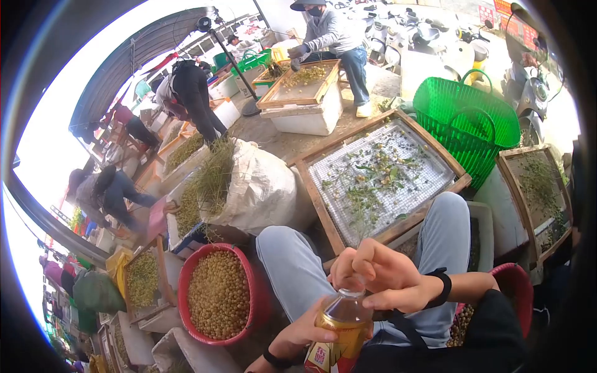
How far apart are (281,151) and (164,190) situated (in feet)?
3.86

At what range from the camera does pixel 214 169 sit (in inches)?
22.49

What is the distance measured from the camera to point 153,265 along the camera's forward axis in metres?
0.87

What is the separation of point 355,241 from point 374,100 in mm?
1401

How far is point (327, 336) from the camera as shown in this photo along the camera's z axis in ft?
0.50

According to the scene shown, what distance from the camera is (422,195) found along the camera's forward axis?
0.53 meters

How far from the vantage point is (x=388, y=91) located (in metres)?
1.57

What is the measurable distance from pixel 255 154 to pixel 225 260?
1.627ft

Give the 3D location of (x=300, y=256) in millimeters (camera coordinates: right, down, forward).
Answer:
(13, 167, 419)

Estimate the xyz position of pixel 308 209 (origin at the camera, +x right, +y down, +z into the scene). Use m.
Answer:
(0.055, 0.106, 0.805)

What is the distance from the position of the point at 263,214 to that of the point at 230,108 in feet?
5.99

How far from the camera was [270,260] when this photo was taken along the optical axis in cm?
41.6

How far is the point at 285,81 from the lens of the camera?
1361 millimetres

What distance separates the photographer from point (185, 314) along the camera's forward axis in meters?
0.67

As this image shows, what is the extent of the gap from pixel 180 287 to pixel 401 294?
105.0cm

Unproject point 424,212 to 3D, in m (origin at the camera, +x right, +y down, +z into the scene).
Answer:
(0.389, 0.085, 0.472)

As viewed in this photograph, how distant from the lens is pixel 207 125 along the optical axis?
54.61 inches

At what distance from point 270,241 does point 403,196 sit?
45.1 centimetres
